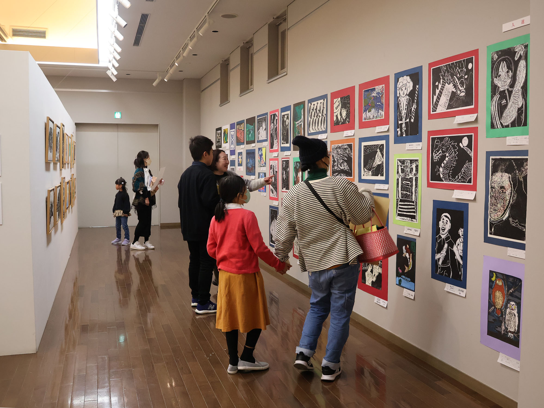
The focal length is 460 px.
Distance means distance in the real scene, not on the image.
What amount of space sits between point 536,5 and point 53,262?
5256 millimetres

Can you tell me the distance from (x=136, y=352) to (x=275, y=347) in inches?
45.8

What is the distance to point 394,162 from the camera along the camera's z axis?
13.1 feet

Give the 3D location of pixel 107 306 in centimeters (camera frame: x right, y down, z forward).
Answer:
(-184, 115, 516)

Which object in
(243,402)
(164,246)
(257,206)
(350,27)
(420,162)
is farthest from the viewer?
(164,246)

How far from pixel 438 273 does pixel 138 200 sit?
6.20 m

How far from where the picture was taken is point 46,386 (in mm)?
3207

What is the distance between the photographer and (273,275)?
6945 millimetres

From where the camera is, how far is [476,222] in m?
3.09

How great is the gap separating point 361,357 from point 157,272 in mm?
4012

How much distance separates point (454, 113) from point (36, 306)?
3.66 m

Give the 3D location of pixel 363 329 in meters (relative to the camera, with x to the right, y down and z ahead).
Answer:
(0.88, 1.20, 4.41)

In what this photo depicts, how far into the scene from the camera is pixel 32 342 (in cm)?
381

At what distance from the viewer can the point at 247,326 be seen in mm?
3191

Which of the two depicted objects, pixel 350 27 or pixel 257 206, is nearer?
pixel 350 27

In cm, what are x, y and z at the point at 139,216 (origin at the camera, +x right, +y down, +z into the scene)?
(-247, 23, 860)

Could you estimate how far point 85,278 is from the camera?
648 centimetres

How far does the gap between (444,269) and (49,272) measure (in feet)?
13.0

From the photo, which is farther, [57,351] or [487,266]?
[57,351]

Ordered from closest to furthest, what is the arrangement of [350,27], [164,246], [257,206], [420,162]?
[420,162] → [350,27] → [257,206] → [164,246]

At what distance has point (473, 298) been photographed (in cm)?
314

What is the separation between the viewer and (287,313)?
194 inches

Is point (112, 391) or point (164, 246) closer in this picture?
point (112, 391)
